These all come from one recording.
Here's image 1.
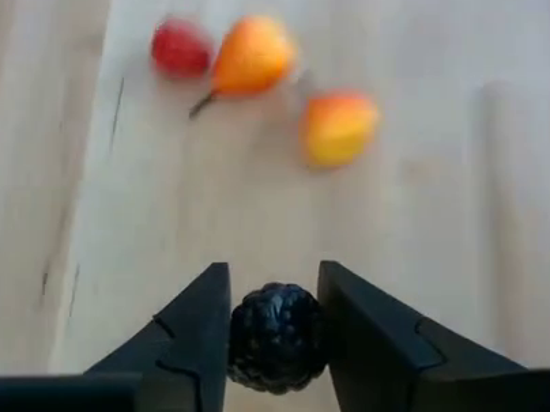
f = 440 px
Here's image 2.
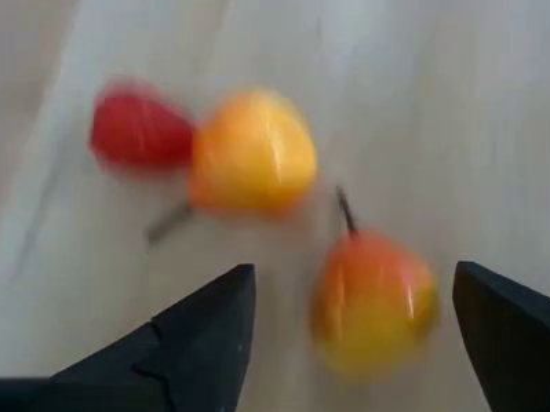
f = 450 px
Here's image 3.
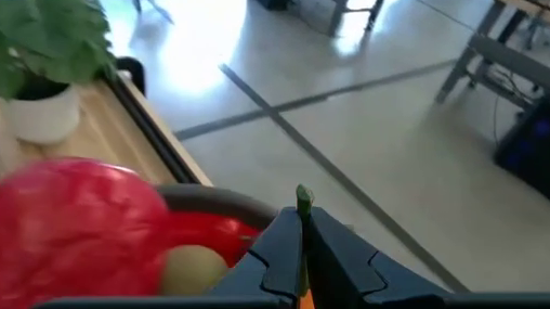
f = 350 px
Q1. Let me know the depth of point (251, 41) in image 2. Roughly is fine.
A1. 14 centimetres

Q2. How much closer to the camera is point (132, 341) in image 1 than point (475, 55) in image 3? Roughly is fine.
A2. 249 centimetres

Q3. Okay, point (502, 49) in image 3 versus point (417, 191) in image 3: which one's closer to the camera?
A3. point (417, 191) in image 3

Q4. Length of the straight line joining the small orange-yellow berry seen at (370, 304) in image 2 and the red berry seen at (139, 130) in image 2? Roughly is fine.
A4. 7 centimetres

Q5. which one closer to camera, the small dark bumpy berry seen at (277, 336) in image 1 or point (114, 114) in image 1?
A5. the small dark bumpy berry seen at (277, 336) in image 1

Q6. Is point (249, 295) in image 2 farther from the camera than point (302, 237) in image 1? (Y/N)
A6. N

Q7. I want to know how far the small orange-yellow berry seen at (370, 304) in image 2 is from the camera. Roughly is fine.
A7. 9 centimetres

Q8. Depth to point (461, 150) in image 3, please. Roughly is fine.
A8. 237 centimetres

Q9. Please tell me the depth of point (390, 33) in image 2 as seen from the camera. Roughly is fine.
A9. 13 centimetres

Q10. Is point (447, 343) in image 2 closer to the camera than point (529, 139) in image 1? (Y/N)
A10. Y

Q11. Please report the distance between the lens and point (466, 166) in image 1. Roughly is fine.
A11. 21 centimetres

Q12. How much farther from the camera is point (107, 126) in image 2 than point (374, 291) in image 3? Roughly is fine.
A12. 6 centimetres

